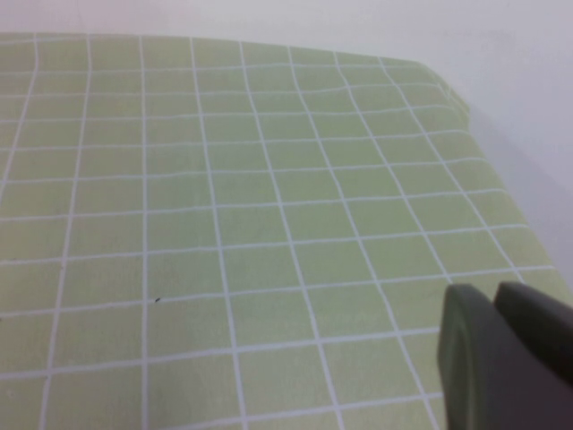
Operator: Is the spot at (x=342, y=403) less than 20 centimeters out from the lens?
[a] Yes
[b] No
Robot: b
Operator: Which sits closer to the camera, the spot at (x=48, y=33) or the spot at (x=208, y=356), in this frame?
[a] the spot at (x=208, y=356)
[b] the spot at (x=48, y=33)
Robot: a
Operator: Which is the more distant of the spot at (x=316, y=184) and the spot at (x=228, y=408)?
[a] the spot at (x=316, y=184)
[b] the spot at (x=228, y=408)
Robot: a
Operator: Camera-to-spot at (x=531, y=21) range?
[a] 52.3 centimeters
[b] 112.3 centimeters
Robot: a
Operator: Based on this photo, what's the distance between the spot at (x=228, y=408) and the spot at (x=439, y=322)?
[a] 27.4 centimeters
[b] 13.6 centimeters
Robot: b
